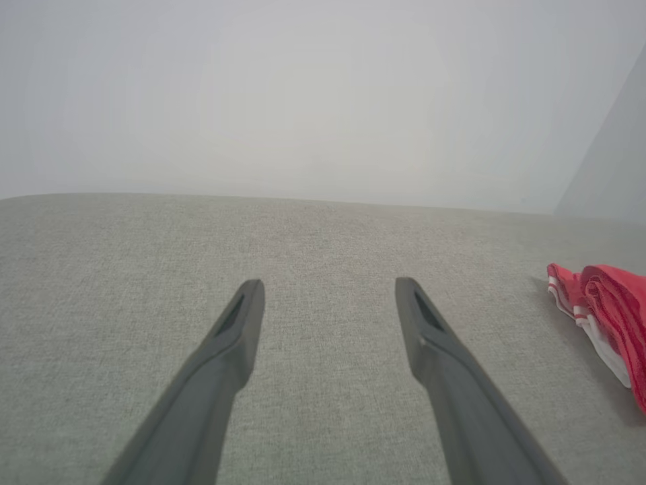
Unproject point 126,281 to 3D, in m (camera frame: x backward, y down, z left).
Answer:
(-0.263, 0.030, 0.154)

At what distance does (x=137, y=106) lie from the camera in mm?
472

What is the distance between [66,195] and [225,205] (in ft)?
0.600

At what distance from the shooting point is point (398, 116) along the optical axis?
551mm

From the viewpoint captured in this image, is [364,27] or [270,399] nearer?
[270,399]

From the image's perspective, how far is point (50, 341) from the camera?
212mm

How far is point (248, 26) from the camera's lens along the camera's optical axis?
434mm

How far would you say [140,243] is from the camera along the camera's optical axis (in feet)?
1.003

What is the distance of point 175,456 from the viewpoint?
0.057 metres

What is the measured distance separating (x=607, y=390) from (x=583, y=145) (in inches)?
25.03

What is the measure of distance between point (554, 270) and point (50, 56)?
638 millimetres

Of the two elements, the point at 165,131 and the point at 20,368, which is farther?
the point at 165,131

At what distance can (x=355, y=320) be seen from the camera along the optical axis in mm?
244

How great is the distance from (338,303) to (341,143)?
0.374 metres

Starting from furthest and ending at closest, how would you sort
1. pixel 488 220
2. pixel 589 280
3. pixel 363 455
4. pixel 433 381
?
pixel 488 220 → pixel 589 280 → pixel 363 455 → pixel 433 381

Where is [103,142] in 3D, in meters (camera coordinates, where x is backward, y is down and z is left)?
(-0.491, -0.150, 0.329)

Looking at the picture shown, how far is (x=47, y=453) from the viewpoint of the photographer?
0.527ft

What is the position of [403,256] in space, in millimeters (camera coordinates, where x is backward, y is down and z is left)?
(-309, 13, -75)

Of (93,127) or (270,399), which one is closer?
(270,399)

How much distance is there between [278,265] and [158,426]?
230 millimetres

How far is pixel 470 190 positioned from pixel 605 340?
0.478 metres

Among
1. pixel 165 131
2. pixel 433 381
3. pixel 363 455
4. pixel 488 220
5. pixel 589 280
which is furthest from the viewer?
pixel 165 131

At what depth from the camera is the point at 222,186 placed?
56.3 centimetres
